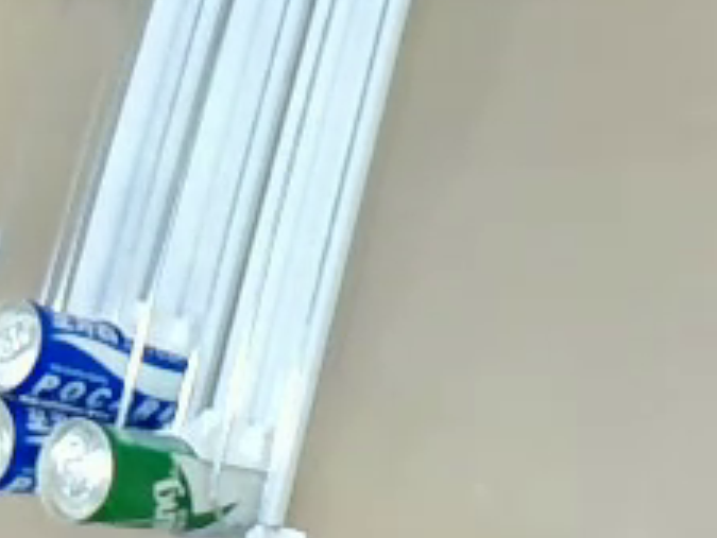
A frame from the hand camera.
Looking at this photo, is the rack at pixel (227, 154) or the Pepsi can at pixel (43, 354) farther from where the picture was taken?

rack

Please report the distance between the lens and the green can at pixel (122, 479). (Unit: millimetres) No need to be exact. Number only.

554

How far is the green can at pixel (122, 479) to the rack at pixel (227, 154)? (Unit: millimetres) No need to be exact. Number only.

256

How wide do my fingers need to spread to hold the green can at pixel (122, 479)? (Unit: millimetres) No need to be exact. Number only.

47

